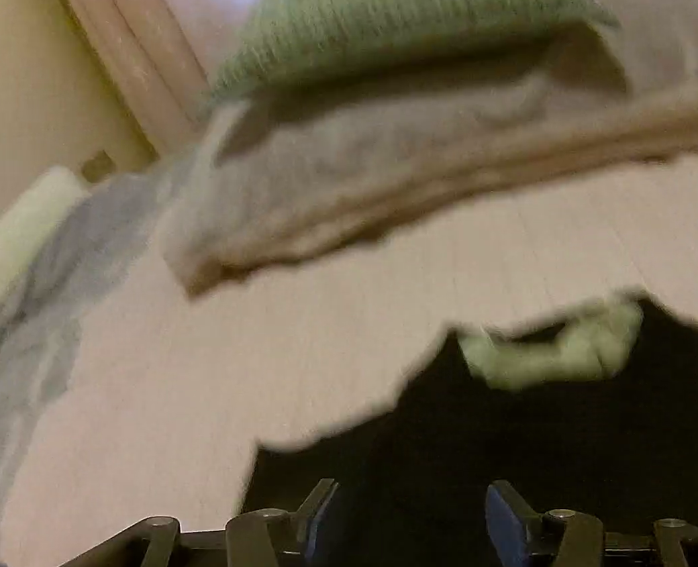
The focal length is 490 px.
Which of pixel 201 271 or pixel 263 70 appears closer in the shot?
pixel 263 70

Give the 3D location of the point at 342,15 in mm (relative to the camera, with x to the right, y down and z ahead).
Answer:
(-12, -236, 387)

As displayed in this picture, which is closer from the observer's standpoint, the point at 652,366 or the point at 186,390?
the point at 652,366

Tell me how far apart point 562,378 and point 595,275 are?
4.12 inches

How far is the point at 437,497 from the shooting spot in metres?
0.24

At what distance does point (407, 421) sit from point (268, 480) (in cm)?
10.4

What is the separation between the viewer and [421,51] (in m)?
0.41

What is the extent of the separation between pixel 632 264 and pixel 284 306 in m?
0.31

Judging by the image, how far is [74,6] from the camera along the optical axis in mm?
1221

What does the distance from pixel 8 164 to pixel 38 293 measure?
627 mm

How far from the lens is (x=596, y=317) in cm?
29.4

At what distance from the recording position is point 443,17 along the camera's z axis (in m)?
0.37

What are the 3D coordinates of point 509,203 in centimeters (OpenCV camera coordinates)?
(14.8, -7.8, 44.2)

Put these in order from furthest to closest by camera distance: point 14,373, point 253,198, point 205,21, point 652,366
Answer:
point 205,21
point 14,373
point 253,198
point 652,366

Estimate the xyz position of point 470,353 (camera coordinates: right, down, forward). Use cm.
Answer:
(8.1, 4.6, 31.9)

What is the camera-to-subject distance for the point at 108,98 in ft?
4.97

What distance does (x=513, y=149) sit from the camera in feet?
1.36

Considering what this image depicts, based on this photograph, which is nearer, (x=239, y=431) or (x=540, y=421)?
(x=540, y=421)

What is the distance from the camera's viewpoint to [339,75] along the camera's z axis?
45.4cm

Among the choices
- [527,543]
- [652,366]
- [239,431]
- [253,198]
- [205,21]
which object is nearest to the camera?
[527,543]

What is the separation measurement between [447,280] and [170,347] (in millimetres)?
301

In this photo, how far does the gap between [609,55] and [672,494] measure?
15.18 inches

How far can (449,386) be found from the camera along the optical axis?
0.30m
